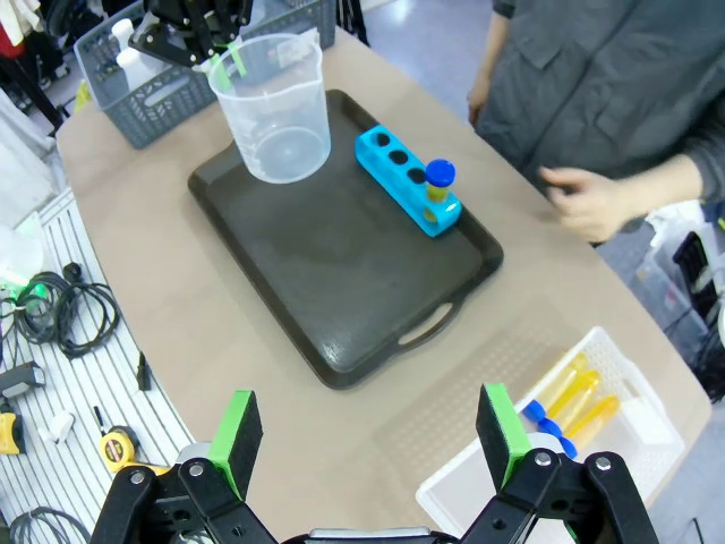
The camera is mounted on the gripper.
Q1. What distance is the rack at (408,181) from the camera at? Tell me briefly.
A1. 513 millimetres.

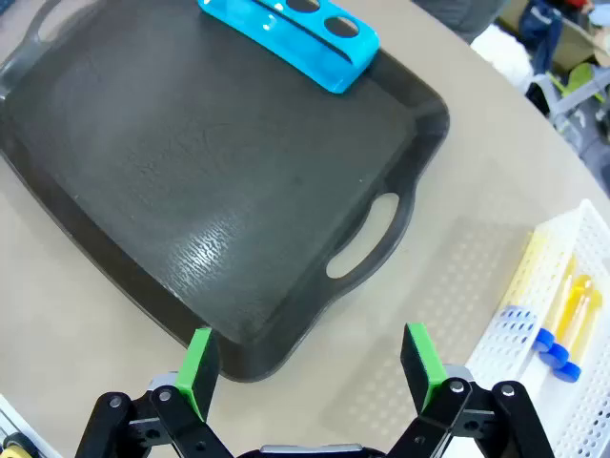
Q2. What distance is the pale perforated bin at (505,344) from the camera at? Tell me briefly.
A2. 238 millimetres.

